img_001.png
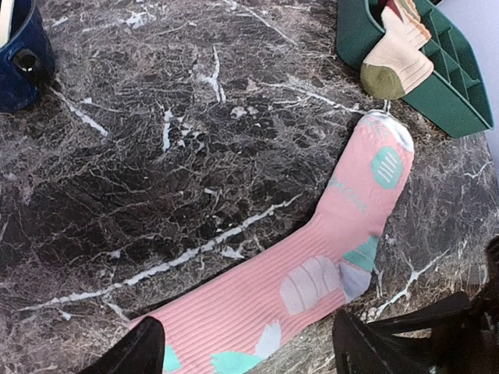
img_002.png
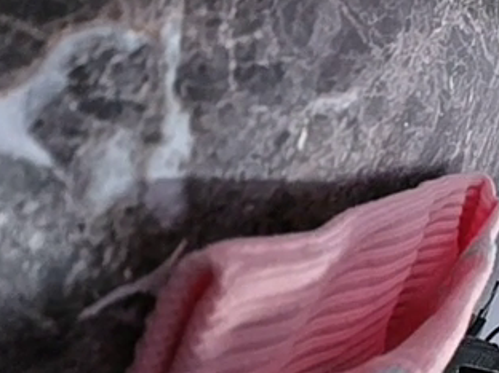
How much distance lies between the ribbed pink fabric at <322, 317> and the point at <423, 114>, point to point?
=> 6.6cm
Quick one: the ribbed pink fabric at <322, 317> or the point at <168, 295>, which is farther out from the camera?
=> the ribbed pink fabric at <322, 317>
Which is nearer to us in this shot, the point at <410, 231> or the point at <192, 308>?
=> the point at <192, 308>
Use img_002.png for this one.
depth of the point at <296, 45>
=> 7.9cm
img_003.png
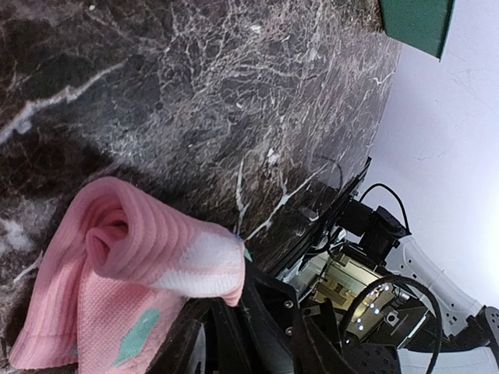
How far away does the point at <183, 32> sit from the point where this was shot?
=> 8.7cm
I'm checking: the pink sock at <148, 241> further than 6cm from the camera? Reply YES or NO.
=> YES
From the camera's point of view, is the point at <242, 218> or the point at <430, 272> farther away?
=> the point at <430, 272>
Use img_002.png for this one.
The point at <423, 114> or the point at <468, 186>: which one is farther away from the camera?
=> the point at <468, 186>
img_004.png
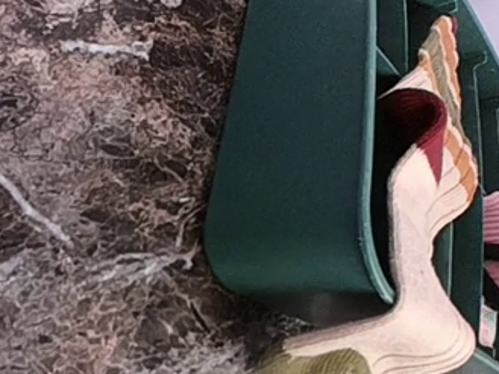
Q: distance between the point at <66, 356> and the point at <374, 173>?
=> 12.9cm
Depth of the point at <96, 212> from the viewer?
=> 18.1cm
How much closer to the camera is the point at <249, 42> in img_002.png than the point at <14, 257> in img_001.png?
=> 9.4cm
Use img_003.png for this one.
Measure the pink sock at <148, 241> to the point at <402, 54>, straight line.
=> 64.2cm
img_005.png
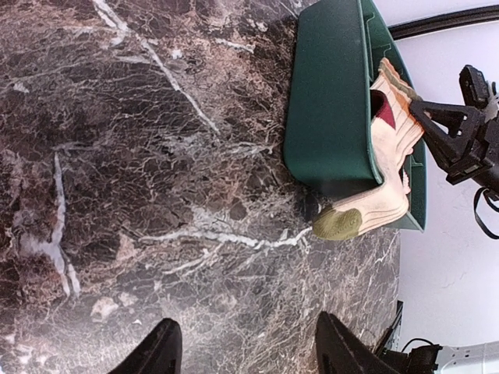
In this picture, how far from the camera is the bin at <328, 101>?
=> 19.5cm
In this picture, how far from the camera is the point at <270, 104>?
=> 22.2cm
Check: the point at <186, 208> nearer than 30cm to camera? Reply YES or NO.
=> YES
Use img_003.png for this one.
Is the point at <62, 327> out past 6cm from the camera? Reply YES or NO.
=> YES
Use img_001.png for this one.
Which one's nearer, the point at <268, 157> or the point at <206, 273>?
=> the point at <206, 273>
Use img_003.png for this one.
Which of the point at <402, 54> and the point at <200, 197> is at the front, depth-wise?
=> the point at <200, 197>
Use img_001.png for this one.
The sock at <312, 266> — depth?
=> 22.6cm
